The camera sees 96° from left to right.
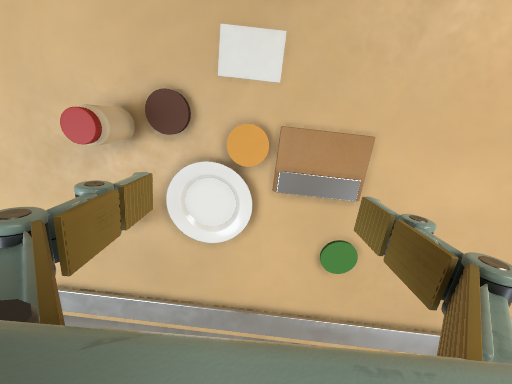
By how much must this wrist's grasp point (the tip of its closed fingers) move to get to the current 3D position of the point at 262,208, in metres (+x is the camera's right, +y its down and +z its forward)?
(0.016, 0.034, 0.408)

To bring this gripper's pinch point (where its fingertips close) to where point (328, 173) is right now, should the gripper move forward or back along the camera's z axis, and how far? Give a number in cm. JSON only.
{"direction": "forward", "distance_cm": 36.5}

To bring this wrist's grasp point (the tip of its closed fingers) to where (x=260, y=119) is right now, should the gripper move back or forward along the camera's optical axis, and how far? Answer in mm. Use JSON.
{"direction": "forward", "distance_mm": 342}

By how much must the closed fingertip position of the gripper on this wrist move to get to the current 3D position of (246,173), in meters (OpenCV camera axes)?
(-0.025, -0.055, 0.382)

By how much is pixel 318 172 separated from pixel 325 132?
0.10 metres

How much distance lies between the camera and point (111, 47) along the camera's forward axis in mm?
510

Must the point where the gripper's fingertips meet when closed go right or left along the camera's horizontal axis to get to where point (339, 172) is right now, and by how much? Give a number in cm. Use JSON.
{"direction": "right", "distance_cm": 20.2}

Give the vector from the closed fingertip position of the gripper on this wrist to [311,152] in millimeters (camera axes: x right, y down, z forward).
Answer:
(131, -103, 352)

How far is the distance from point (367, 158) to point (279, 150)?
0.21 m

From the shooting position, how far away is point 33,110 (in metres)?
0.56

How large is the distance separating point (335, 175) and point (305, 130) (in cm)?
13.2

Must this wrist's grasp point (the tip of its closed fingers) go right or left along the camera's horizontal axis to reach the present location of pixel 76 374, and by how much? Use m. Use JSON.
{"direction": "left", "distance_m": 0.019}

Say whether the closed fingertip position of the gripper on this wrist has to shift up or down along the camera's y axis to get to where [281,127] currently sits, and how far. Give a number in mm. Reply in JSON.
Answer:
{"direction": "up", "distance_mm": 159}

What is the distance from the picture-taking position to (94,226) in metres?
0.13

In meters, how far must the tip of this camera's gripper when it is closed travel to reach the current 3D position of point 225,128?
0.39

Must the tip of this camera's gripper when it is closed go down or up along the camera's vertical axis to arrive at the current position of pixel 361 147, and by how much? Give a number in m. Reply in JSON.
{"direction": "up", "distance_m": 0.113}

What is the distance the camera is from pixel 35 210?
105 millimetres

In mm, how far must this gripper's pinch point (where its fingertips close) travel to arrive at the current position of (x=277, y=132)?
383

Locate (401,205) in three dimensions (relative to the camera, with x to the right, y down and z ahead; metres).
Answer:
(0.369, 0.034, 0.590)

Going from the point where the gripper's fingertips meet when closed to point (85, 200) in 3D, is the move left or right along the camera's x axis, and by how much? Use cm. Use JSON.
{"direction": "left", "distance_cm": 9.2}
